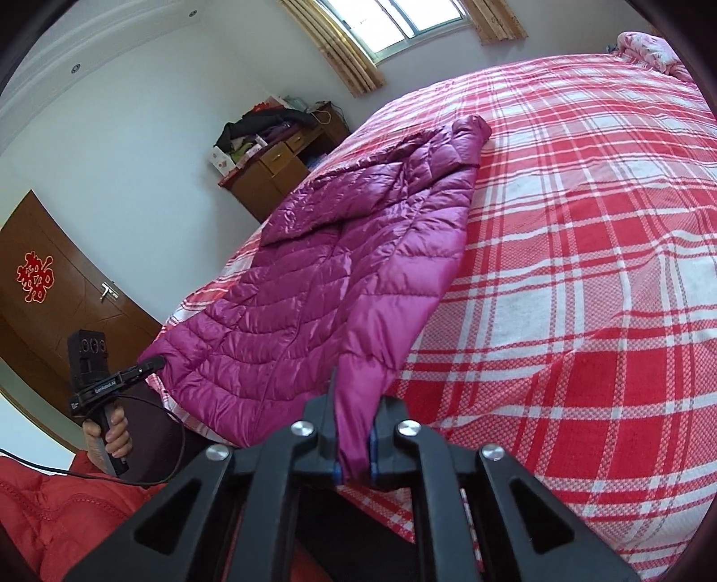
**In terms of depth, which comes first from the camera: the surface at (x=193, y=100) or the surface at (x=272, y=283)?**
the surface at (x=272, y=283)

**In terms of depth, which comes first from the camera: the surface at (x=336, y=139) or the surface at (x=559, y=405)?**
the surface at (x=559, y=405)

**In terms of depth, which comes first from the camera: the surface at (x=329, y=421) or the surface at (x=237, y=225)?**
the surface at (x=329, y=421)

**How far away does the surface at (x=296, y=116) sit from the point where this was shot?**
approximately 1.93 m

